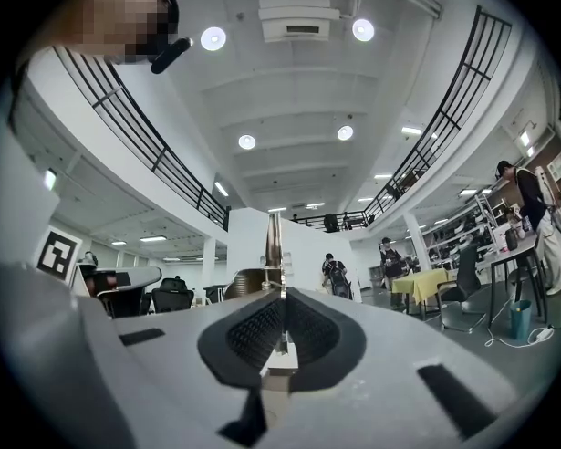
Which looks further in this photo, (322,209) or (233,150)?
(322,209)

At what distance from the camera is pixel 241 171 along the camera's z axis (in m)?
6.247

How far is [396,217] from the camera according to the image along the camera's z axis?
11.794ft

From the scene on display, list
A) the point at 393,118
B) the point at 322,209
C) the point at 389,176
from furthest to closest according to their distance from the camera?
the point at 322,209, the point at 389,176, the point at 393,118

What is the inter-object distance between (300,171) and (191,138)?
4904 millimetres

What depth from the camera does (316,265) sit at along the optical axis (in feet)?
12.470

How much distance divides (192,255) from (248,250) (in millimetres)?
3734

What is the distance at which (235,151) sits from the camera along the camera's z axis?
5247mm

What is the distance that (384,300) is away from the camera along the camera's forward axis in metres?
3.047

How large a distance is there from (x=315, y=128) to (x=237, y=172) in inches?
151.76

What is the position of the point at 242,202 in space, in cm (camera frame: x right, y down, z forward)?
(-203.5, -118.0, 705.4)

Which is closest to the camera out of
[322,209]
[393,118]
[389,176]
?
[393,118]

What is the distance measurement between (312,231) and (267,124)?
4.119m

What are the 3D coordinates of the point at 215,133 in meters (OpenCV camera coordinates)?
(-2.310, -3.187, 4.037)

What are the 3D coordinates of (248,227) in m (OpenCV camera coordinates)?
(-1.066, 0.108, 4.500)

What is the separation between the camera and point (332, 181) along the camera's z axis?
7171mm

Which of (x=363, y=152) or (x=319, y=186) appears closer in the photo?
(x=363, y=152)

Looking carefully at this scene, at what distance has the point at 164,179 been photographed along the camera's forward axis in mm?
2380

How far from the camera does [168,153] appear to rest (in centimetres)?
238.6

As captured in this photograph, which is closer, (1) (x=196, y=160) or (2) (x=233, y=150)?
(1) (x=196, y=160)

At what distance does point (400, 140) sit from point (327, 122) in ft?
10.644

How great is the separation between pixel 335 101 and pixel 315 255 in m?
5.120

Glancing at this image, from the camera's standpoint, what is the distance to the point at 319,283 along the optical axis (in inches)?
141.33
